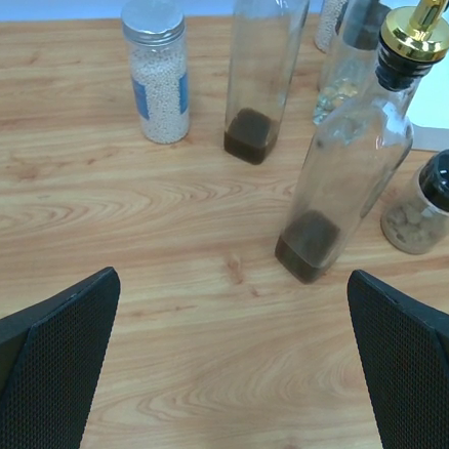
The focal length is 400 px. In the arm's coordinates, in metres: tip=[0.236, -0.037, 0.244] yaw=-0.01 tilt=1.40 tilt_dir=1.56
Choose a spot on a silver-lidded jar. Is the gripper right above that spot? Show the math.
Silver-lidded jar: at (157, 73)
Spot straight below the gripper: (219, 385)
Offset right in the picture ≈ -0.072 m
Offset up in the picture ≈ 0.268 m
Picture right, in the arm's axes = (cos(yaw), sin(yaw)) = (cos(-0.01), sin(-0.01)) = (1.000, -0.010)
Picture up, in the arm's axes = (-sin(yaw), cos(yaw)) = (0.010, 1.000)
Move = offset right × picture right + offset up × picture up = -0.072 × (1.000, -0.010) + 0.268 × (0.010, 1.000) = (-0.069, 0.269) m
New position = tip + move = (0.236, -0.037) + (-0.069, 0.269) = (0.167, 0.232) m
Distance to move = √((-0.069)² + 0.269²) = 0.278 m
Lined up (within 0.02 m)? 0.278 ≥ 0.02, so no
